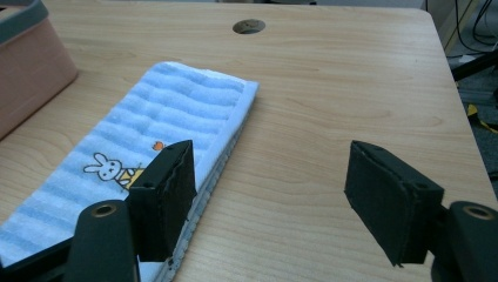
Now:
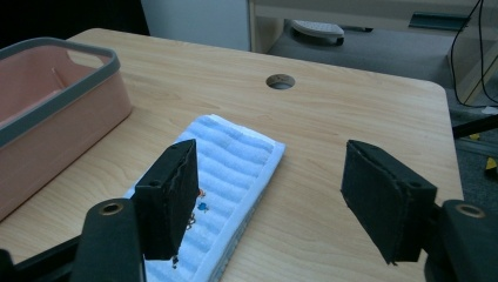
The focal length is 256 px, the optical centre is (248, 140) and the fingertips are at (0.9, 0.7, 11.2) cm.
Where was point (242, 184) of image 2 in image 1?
[210, 130]
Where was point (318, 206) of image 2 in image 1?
[304, 144]
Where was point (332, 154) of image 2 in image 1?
[314, 89]
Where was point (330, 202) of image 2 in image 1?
[317, 138]
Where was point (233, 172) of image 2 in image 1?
[198, 119]
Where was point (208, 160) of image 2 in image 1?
[168, 109]
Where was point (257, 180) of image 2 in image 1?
[228, 122]
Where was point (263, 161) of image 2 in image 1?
[233, 102]
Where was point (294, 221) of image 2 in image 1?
[276, 164]
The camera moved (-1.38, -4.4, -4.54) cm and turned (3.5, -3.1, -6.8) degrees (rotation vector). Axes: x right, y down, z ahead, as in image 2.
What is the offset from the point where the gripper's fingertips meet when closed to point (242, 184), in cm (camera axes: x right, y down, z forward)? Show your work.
In image 1: (210, 130)
Lens distortion: small
Without the rotation = (210, 130) rotated by (-3.5, 3.1, 6.8) degrees = (225, 142)
Parallax in y = 142 - 184 = -42 px
Pixels from centre = 142 - 140 = 2 px
Depth = (focal length * move down - pixels from centre * move ahead) / parallax = (256 * (-4.4) - 2 * (-4.54)) / (-42) = (-1126.4 - (-9.08)) / (-42) = -1117.32 / (-42) = 26.6 cm
Right of the camera = (x - centre x) * depth / focal length = (242 - 248) * 26.6 / 256 = -0.6 cm
Down from the camera = (y - centre y) * depth / focal length = (184 - 140) * 26.6 / 256 = 4.6 cm
Offset = (right, down, depth) - fingertips = (-0.6, 4.6, 26.6) - (0.9, 0.7, 11.2) = (-1.5, 3.9, 15.4) cm
Would the fingertips close on that exact spot? no
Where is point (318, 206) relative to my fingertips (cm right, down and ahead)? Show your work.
In image 1: (304, 144)
Lens distortion: small
Without the rotation = (304, 144) rotated by (-3.5, 3.1, 6.8) degrees = (317, 167)
Parallax in y = 167 - 206 = -39 px
Pixels from centre = 167 - 140 = 27 px
Depth = (focal length * move down - pixels from centre * move ahead) / parallax = (256 * (-4.4) - 27 * (-4.54)) / (-39) = (-1126.4 - (-122.58)) / (-39) = -1003.82 / (-39) = 25.7 cm
Right of the camera = (x - centre x) * depth / focal length = (318 - 248) * 25.7 / 256 = 7.0 cm
Down from the camera = (y - centre y) * depth / focal length = (206 - 140) * 25.7 / 256 = 6.6 cm
Offset = (right, down, depth) - fingertips = (7.0, 6.6, 25.7) - (0.9, 0.7, 11.2) = (6.1, 5.9, 14.5) cm
Would the fingertips close on that exact spot? no
